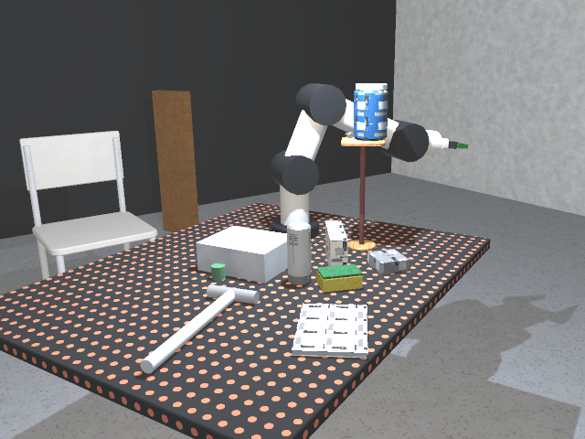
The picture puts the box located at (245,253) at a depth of 1.28 metres.
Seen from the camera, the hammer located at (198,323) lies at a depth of 1.04 metres.
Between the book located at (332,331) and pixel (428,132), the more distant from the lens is pixel (428,132).
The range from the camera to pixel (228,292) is 1.17 metres.
